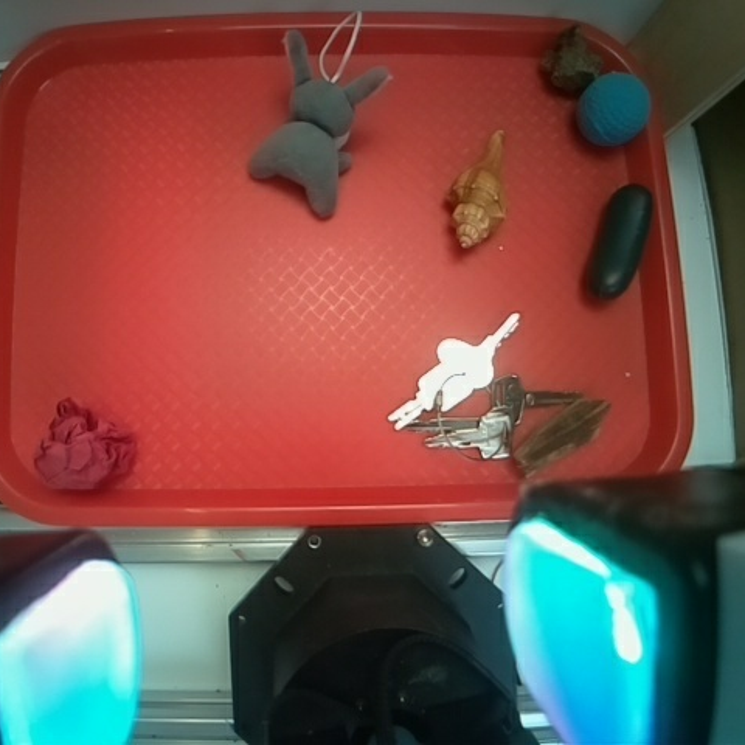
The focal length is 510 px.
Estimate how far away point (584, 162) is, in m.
0.32
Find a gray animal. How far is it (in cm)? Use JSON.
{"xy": [311, 128], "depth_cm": 28.1}
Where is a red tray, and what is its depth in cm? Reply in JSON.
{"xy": [320, 388], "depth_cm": 30.0}
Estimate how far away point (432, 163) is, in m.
0.31
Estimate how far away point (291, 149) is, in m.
0.28
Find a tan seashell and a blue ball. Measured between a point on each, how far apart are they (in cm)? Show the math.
Tan seashell: pixel (478, 191), depth: about 28.2 cm
Blue ball: pixel (612, 109), depth: about 29.1 cm
Difference in the image plane: about 10.3 cm
Depth difference = 29.1 - 28.2 = 0.9 cm
Total distance = sqrt(difference in the image plane^2 + depth difference^2) = sqrt(10.3^2 + 0.9^2) = 10.3 cm
